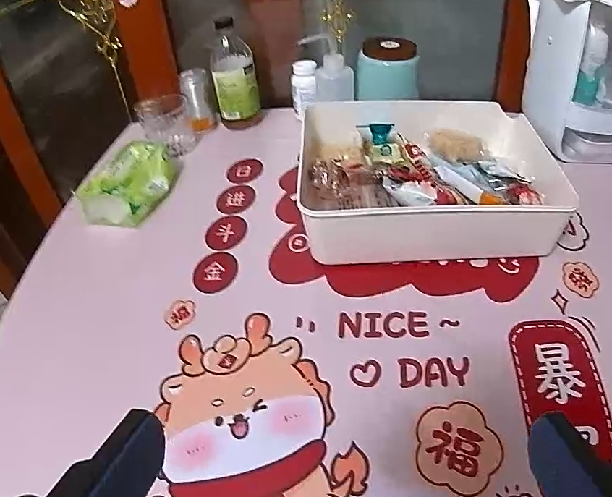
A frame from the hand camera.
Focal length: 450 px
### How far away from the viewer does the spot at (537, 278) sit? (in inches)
18.6 inches

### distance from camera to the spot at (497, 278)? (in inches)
18.8 inches

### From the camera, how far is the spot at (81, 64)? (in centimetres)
81.2 centimetres

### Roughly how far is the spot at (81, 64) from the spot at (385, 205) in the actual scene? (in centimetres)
73.6 centimetres

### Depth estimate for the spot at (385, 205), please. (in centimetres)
51.7 centimetres

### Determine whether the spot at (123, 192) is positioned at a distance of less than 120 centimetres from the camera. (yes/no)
yes

